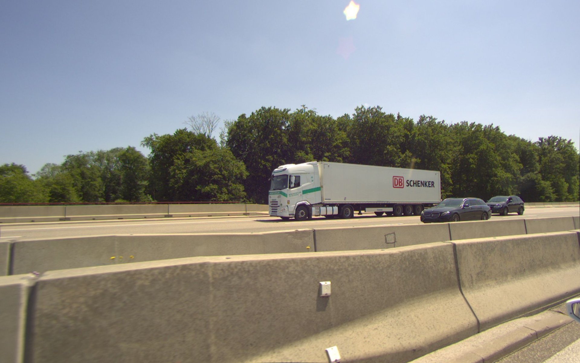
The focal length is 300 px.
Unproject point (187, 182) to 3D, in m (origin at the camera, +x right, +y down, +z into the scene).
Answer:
(-16.53, -0.16, 46.95)

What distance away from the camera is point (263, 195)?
5829 cm

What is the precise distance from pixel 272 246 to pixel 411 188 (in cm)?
2425

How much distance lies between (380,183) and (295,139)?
129 feet

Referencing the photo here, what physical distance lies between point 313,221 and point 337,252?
14308mm

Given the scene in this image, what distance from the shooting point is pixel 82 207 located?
1909 cm

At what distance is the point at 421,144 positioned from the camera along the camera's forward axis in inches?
2801

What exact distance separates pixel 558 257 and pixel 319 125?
2498 inches

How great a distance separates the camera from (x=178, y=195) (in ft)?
151

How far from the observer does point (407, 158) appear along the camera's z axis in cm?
6700

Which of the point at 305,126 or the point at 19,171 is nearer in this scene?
the point at 19,171

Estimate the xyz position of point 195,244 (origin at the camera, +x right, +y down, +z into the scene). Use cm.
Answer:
(-119, 72, 368)

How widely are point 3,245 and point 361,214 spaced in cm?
1975

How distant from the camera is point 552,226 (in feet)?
30.4

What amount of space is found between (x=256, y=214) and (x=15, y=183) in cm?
4095

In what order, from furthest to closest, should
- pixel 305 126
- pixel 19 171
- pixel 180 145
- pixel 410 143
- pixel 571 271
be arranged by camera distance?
pixel 410 143, pixel 305 126, pixel 180 145, pixel 19 171, pixel 571 271

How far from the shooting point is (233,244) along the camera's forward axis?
394 cm

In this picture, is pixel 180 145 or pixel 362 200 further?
pixel 180 145

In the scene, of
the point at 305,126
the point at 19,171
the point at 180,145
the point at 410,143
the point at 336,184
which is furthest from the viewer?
the point at 410,143

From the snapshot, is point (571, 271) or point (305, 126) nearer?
point (571, 271)

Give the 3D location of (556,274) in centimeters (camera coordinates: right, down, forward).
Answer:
(393, 129, 442)

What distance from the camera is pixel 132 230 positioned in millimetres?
14296

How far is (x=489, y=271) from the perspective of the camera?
3.54 m
